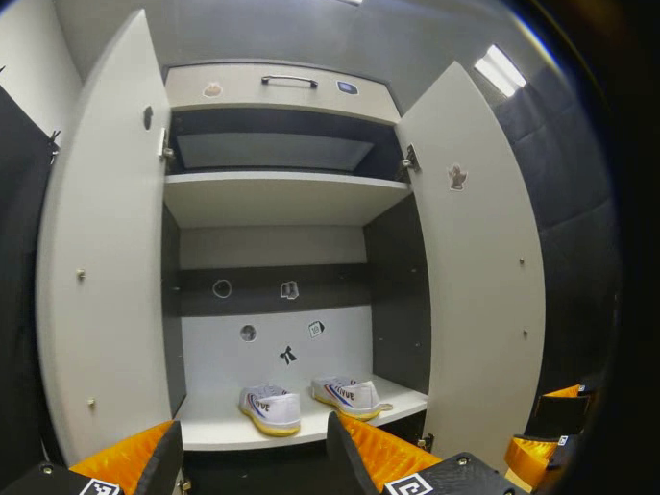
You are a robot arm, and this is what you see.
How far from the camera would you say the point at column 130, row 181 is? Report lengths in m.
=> 0.283
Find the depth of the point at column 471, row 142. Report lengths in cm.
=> 43.9
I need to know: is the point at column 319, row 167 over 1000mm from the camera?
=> no
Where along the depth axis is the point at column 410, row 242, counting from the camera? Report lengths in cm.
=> 60.8
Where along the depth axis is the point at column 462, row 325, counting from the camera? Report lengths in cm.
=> 45.4
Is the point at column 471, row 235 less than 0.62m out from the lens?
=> yes
